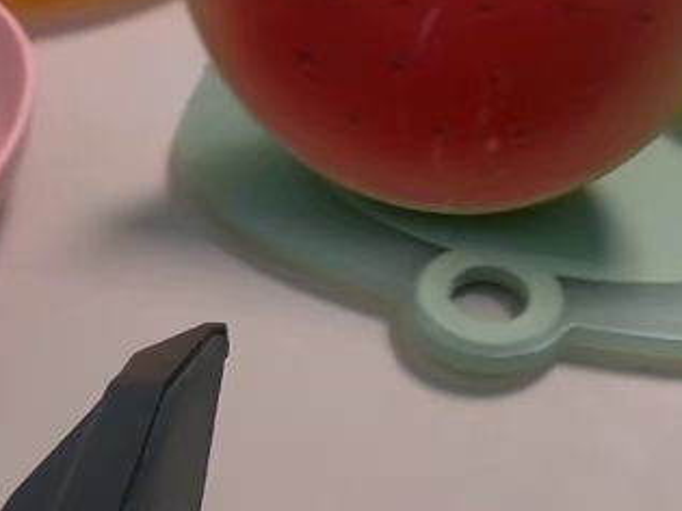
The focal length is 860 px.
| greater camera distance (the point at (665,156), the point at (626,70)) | The point at (665,156). |
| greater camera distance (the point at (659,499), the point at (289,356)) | The point at (289,356). |
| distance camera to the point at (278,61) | 21.2 cm. |
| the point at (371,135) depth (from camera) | 21.3 cm. |
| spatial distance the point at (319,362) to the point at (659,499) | 8.2 cm. |
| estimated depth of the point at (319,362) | 20.1 cm. |
